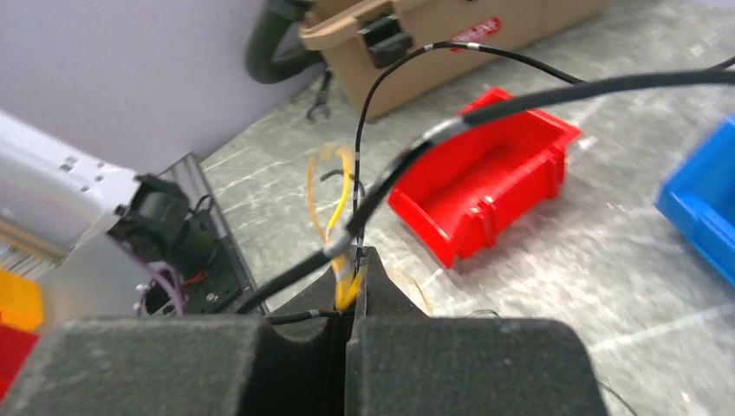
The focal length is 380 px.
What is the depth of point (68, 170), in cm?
39.3
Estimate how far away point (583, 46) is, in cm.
53.9
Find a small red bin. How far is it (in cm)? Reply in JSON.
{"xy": [491, 172], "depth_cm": 46.2}
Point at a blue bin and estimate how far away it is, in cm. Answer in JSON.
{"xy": [695, 203], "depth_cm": 30.3}
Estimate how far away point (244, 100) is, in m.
0.743
